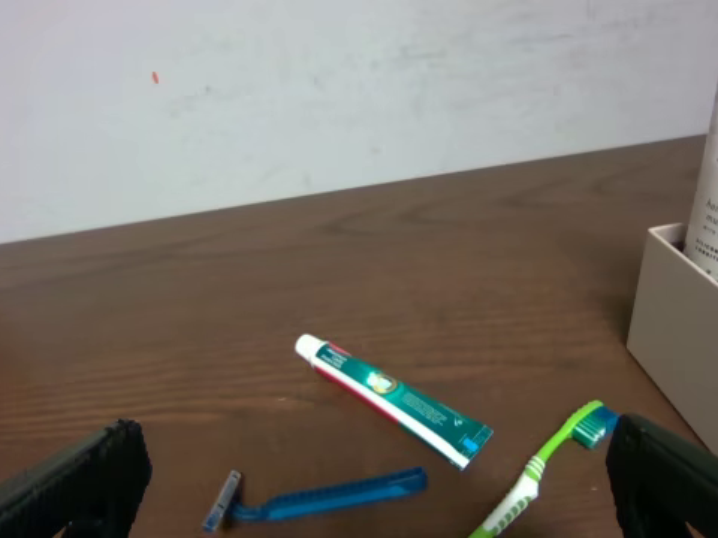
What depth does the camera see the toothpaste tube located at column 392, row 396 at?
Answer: roughly 29.7cm
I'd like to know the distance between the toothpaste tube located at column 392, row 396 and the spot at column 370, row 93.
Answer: roughly 38.1cm
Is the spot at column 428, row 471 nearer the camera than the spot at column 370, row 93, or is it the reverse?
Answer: the spot at column 428, row 471
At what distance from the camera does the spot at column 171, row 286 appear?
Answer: roughly 48.7cm
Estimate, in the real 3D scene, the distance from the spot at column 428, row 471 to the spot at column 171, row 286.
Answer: roughly 32.8cm
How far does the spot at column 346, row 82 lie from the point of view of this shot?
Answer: roughly 54.9cm
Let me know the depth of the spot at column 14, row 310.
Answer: roughly 49.3cm
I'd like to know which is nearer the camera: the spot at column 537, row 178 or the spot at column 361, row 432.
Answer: the spot at column 361, row 432
